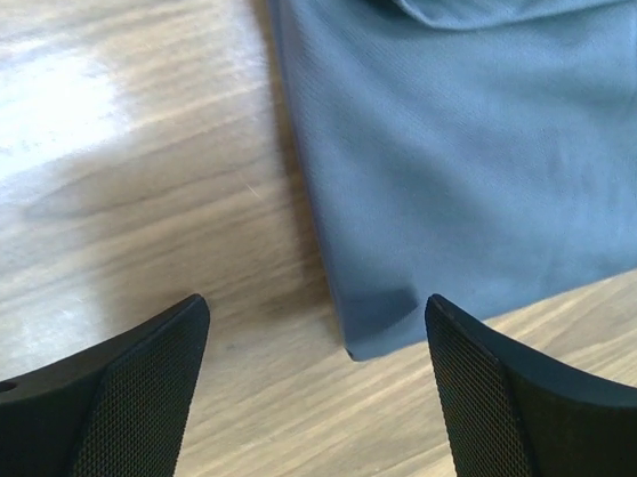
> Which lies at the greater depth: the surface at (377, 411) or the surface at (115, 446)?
surface at (377, 411)
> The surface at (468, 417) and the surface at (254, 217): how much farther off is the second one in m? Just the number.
0.048
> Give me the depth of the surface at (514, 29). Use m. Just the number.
0.138
